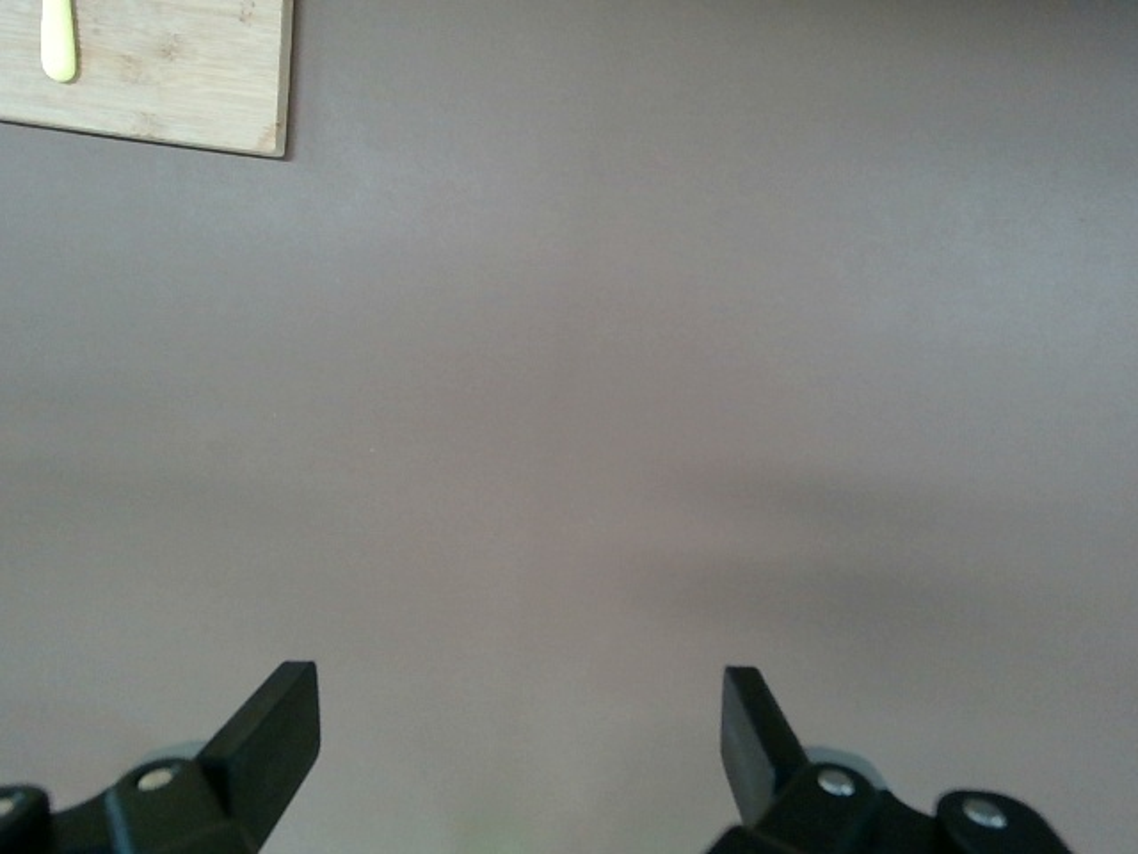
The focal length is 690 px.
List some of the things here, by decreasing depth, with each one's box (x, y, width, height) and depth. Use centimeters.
1. wooden cutting board: [0, 0, 292, 157]; 50.7 cm
2. yellow knife handle: [41, 0, 35, 84]; 49.8 cm

